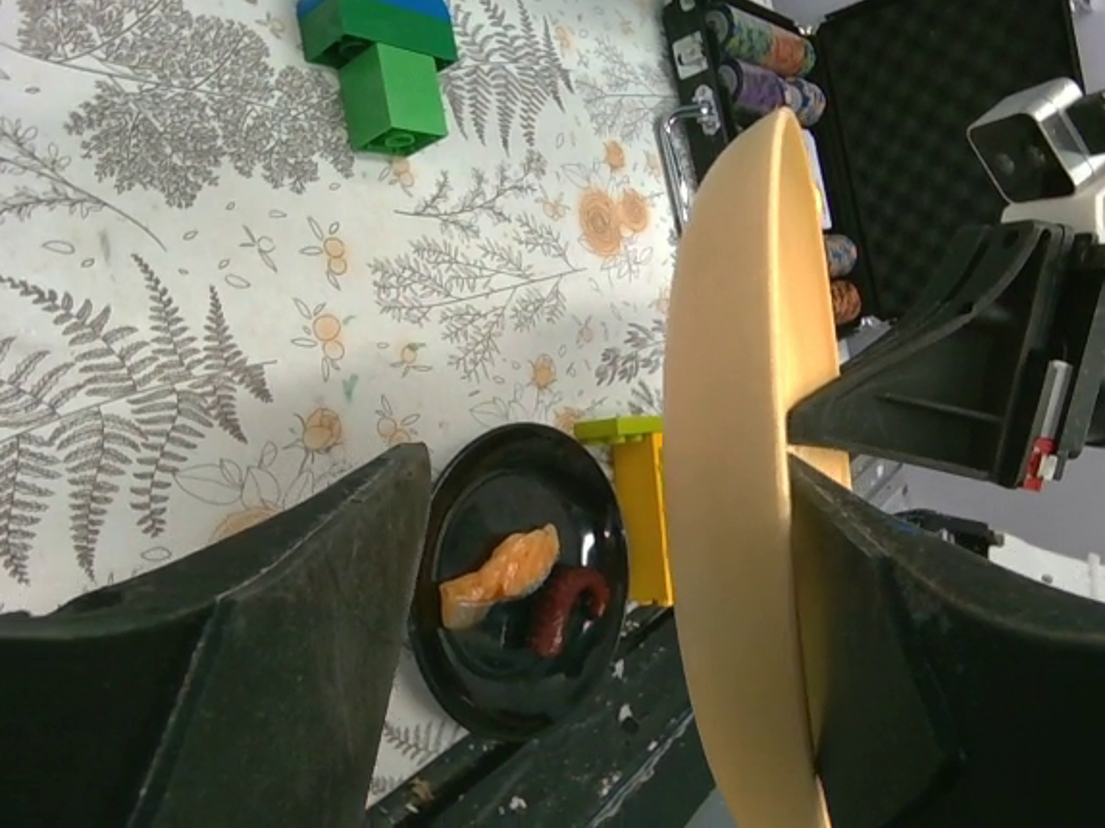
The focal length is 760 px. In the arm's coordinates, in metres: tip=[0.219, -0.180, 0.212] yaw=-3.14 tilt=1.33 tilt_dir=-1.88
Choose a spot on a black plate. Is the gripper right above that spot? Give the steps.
Black plate: pixel (524, 476)
Spot straight below the gripper: (172, 521)
Offset right in the image ≈ 0.164 m
Offset up in the image ≈ 0.038 m
Image right, in the arm's axes = (cos(yaw), sin(yaw)) = (cos(-3.14), sin(-3.14)) = (-1.000, -0.002)
Image up, in the arm's axes = (-sin(yaw), cos(yaw)) = (0.002, -1.000)
Move = offset right × image right + offset up × image up = 0.164 × (-1.000, -0.002) + 0.038 × (0.002, -1.000) = (-0.164, -0.038) m
New position = tip + move = (0.219, -0.180) + (-0.164, -0.038) = (0.055, -0.218) m
Distance to move = √((-0.164)² + (-0.038)²) = 0.168 m
Lined up (within 0.02 m)? 0.168 ≥ 0.02, so no
